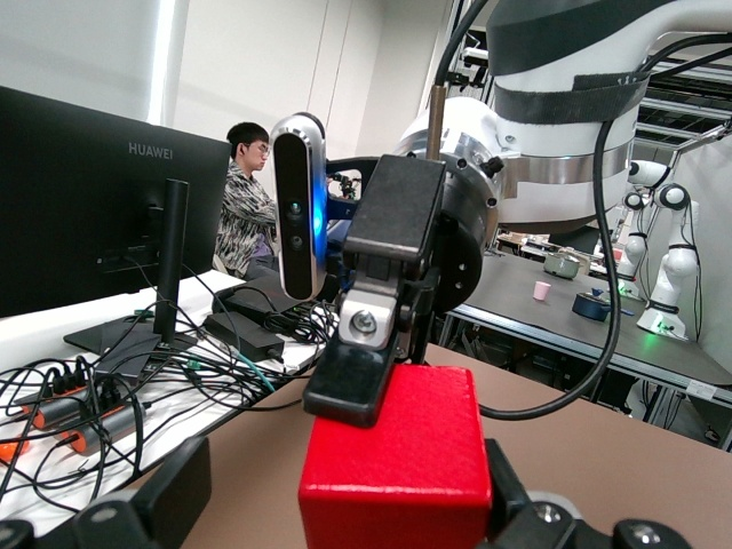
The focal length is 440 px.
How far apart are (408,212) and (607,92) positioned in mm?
166

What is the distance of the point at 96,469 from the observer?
21.22 inches

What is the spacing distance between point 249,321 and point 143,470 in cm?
49.2

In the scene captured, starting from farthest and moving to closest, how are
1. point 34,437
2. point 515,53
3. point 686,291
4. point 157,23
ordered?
point 157,23 → point 686,291 → point 34,437 → point 515,53

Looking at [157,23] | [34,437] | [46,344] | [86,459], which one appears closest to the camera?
[34,437]

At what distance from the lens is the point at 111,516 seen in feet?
0.336

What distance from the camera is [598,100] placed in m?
0.266

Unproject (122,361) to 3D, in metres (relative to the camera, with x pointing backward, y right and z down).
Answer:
(-0.634, -0.355, 0.119)

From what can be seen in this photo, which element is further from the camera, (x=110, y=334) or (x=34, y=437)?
(x=110, y=334)

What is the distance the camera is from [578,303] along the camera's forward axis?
7.314ft

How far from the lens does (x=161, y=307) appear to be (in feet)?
2.713

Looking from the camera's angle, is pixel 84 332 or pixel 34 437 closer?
pixel 34 437

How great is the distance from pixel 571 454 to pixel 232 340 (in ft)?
2.372

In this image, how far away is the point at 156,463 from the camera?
0.580 metres

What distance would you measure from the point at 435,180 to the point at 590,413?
3.478 ft

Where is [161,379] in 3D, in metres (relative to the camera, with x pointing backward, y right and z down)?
(-0.757, -0.357, 0.171)

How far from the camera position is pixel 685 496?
2.640 feet

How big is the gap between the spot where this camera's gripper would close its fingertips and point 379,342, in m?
0.041

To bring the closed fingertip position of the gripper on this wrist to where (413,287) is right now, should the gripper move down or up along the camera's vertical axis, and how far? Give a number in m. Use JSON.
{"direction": "up", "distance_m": 0.059}

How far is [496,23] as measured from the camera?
0.280 metres

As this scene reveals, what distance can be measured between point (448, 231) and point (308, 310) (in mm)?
935

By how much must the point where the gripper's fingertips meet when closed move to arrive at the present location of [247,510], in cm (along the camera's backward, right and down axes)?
(-37.5, -13.9, 22.1)

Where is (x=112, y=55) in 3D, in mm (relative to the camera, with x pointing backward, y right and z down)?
(-2226, -1304, -1137)

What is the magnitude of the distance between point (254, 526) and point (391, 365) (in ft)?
1.516

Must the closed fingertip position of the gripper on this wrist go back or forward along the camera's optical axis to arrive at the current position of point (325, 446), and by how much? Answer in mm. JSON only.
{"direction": "back", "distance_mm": 24}

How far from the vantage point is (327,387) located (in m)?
0.152

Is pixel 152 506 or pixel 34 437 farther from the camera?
pixel 34 437
